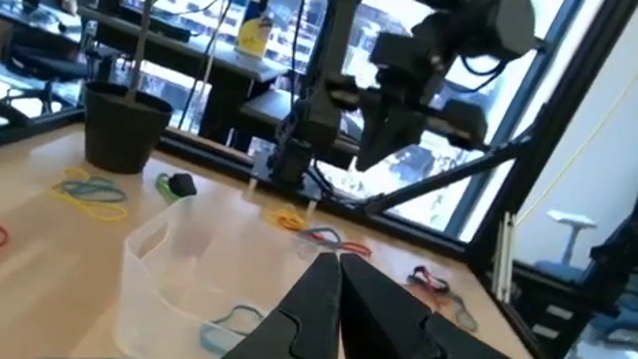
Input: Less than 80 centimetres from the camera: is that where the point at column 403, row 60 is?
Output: Yes
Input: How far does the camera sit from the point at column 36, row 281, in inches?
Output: It's about 13.0 inches away.
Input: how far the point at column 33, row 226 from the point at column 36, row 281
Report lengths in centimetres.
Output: roughly 8.7 centimetres
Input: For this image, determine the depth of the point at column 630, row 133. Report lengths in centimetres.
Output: Close to 278.7 centimetres.
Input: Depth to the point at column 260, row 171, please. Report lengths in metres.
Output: About 0.755 metres from the camera.
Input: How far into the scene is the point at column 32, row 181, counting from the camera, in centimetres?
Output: Depth: 46.9 centimetres.
